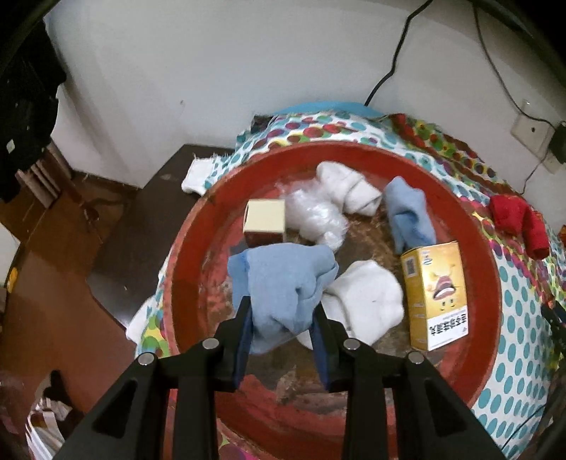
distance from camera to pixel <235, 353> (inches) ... 2.9
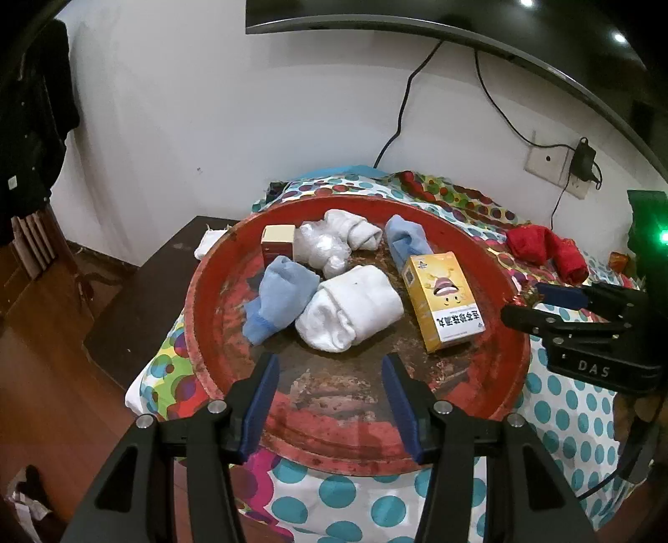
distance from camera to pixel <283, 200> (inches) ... 14.7
